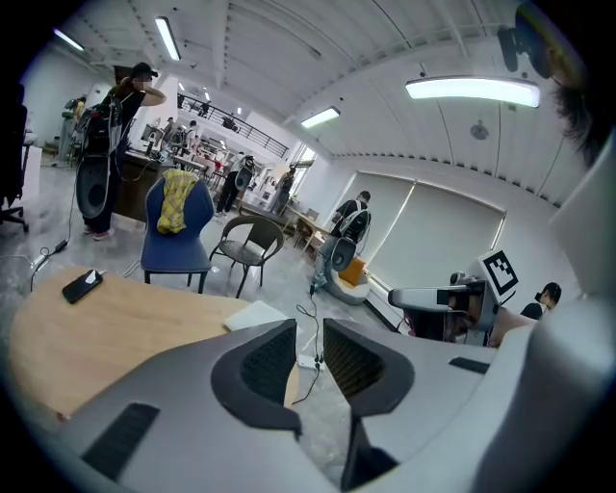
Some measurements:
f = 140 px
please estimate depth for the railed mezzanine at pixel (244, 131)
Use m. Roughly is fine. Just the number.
3.73

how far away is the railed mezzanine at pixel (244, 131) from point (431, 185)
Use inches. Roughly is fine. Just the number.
207

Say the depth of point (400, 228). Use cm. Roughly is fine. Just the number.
236

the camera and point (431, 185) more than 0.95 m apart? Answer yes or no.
Yes.

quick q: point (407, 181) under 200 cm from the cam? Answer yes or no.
No.

